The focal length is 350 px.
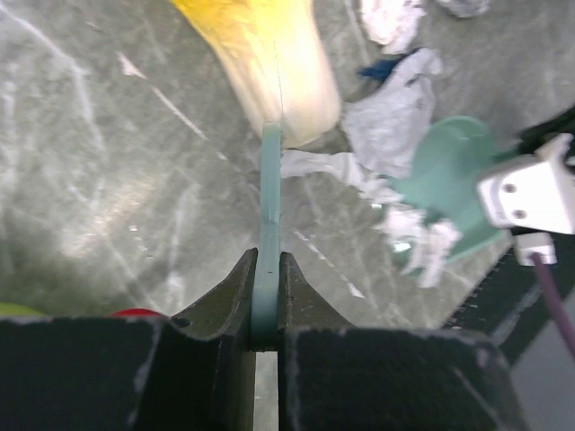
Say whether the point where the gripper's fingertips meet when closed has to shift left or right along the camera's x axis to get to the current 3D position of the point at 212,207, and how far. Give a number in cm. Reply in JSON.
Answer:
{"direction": "left", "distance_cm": 6.2}

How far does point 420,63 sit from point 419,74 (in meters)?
0.01

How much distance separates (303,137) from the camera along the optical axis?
28.3cm

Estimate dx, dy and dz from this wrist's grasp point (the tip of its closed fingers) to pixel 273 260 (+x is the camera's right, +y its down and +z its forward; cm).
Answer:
(0.1, -0.3, -2.7)

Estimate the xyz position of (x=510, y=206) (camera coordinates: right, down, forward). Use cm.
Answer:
(14.9, -0.8, 23.2)

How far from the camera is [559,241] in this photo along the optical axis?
43.5 cm

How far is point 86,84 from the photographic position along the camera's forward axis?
0.943 feet

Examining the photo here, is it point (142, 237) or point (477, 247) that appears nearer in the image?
point (142, 237)

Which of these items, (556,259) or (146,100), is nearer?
(146,100)

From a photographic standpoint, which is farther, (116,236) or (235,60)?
(116,236)

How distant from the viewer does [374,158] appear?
1.184 ft

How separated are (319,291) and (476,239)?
187 mm

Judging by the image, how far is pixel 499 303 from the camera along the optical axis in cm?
42.2

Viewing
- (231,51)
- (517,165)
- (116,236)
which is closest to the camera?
(517,165)

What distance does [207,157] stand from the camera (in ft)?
1.05

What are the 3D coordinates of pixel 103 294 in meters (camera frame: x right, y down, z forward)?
(-0.161, 0.067, 0.308)

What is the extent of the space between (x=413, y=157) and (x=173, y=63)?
0.829 ft

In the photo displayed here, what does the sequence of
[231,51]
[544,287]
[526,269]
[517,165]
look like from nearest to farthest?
[544,287] → [517,165] → [231,51] → [526,269]

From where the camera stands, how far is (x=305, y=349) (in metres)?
0.03

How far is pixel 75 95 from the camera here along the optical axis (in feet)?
0.94

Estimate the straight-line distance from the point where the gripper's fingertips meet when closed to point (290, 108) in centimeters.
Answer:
15.4

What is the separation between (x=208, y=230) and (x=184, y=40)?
0.17 metres

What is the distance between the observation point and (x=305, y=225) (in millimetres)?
350

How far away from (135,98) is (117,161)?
0.06 meters

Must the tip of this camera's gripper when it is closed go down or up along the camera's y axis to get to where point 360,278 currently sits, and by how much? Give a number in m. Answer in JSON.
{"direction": "down", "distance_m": 0.047}

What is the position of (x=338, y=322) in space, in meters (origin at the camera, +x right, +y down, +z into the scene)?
(0.011, 0.023, 0.077)

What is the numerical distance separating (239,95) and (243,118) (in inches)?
1.35
